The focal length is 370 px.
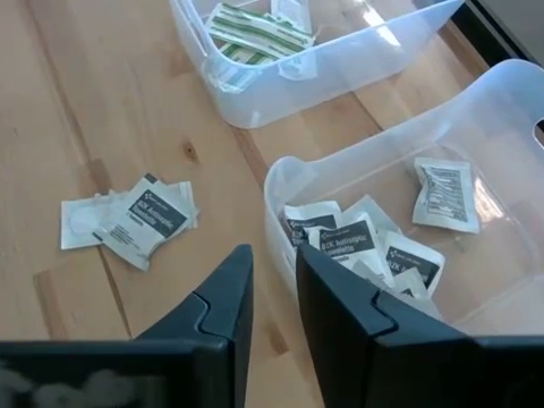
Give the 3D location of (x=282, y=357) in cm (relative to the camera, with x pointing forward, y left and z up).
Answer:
(23.1, -0.6, -9.5)

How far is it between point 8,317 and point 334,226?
0.216 metres

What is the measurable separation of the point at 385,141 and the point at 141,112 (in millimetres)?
182

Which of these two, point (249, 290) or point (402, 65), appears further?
point (402, 65)

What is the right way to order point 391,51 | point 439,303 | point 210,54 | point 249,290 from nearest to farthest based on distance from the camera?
1. point 249,290
2. point 210,54
3. point 439,303
4. point 391,51

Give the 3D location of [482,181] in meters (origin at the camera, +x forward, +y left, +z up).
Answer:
(0.292, -0.160, 0.017)

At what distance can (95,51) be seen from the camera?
0.955 feet

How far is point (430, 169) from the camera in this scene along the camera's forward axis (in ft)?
0.939

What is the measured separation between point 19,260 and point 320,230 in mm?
196

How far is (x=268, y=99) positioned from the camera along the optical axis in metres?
0.250

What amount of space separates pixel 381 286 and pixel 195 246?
122 mm

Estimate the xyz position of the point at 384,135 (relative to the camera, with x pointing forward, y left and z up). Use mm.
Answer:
(245, -73, 45)

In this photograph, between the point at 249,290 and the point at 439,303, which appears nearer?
the point at 249,290

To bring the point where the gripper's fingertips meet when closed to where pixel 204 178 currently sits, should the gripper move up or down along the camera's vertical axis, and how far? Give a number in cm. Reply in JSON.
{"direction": "up", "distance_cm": 3.6}

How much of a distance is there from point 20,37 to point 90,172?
140 mm

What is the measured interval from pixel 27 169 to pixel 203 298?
9.57 inches

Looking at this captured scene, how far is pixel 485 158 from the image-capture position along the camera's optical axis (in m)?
0.297

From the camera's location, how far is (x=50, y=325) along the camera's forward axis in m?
0.218

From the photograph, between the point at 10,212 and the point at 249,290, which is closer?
the point at 249,290

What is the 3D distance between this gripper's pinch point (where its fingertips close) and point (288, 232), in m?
0.141

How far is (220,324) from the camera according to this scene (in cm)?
6.2

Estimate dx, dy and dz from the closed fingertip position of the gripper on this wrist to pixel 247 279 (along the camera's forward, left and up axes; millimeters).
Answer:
(-27, 9, 1)

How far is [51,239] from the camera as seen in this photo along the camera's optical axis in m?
0.235

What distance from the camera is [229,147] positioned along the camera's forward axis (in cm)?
27.7

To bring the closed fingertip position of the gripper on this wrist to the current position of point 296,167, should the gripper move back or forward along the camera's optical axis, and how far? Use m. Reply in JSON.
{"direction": "forward", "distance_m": 0.096}

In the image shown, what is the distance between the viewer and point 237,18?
309 millimetres

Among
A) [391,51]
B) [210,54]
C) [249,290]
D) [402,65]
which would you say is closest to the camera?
[249,290]
